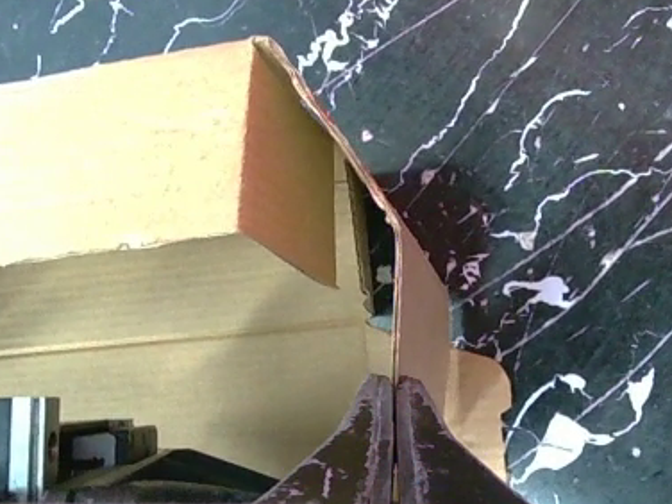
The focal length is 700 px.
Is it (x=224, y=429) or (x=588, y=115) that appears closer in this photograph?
(x=588, y=115)

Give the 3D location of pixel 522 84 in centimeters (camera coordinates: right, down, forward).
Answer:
(6.1, -5.4, 22.7)

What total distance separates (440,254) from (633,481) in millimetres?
94

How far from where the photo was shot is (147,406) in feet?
0.82

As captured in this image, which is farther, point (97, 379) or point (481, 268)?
point (97, 379)

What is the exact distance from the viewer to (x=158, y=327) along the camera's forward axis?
25.1 cm

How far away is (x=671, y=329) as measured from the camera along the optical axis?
0.20 m

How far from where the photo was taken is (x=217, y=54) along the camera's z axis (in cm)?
14.7

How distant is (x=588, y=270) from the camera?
0.21m

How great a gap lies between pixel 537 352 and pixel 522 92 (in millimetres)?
85

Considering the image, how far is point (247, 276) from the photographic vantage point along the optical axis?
24.3 centimetres

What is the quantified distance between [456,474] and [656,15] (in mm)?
182

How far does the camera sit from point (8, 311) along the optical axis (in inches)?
10.47

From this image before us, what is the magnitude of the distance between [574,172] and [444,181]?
0.140ft

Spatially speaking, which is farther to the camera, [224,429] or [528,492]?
[224,429]

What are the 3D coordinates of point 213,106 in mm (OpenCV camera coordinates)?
(-24, -28, 143)

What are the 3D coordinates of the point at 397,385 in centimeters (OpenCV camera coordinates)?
(1.2, 2.6, 13.6)

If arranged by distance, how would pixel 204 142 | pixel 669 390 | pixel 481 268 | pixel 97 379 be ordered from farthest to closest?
pixel 97 379
pixel 481 268
pixel 669 390
pixel 204 142

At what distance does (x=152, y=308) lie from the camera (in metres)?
0.25

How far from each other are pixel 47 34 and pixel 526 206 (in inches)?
8.15

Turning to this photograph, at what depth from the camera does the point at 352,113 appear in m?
0.25

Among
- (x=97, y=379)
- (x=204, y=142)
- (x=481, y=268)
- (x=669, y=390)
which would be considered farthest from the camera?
(x=97, y=379)

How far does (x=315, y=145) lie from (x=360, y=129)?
3.19 inches
